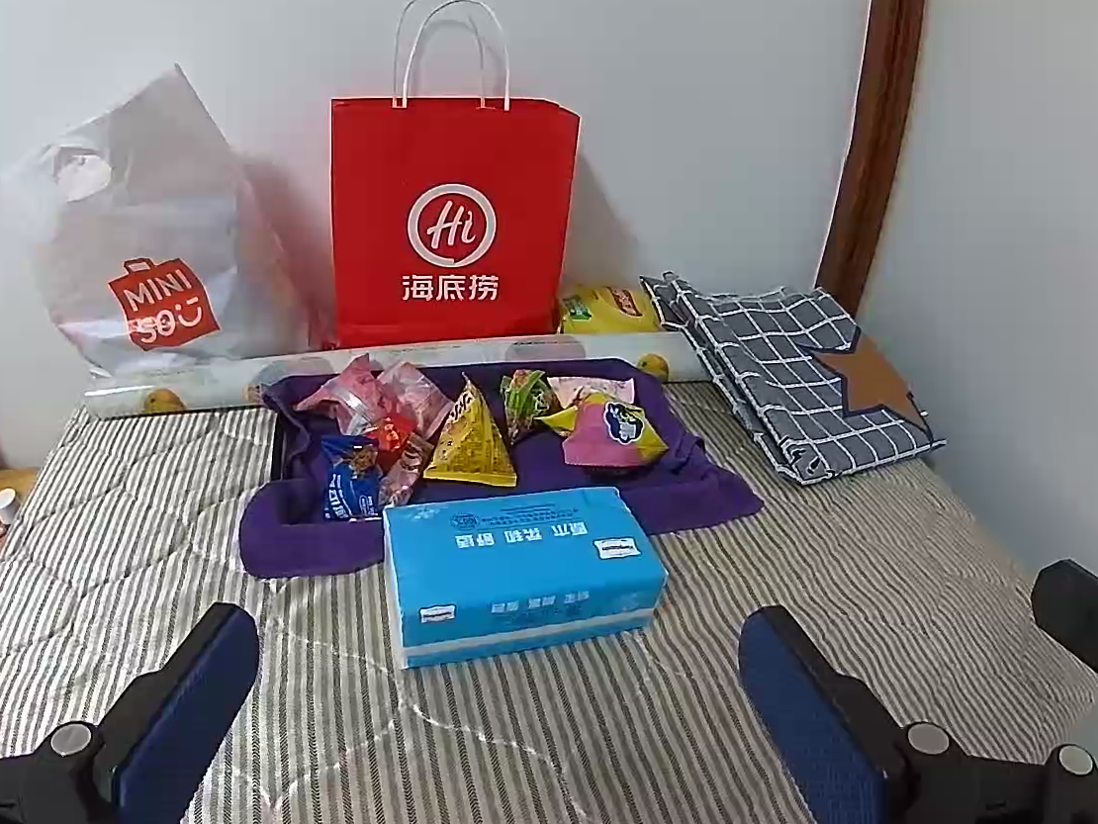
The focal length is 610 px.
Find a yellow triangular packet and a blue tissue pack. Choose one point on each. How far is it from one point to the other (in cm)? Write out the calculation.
Yellow triangular packet: at (473, 441), depth ≈ 46.9 cm
Blue tissue pack: at (522, 575), depth ≈ 32.8 cm
Difference in the image plane ≈ 8.0 cm
Depth difference = 46.9 − 32.8 = 14.1 cm
Distance = √(difference in the image plane² + depth difference²) = √(8.0² + 14.1²) = 16.2 cm
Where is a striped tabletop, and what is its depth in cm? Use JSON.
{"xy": [510, 822], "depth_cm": 26.2}
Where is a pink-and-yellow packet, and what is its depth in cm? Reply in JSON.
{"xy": [614, 434], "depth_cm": 45.6}
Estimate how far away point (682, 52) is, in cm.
57.8
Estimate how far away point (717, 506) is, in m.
0.456
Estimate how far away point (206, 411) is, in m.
0.540
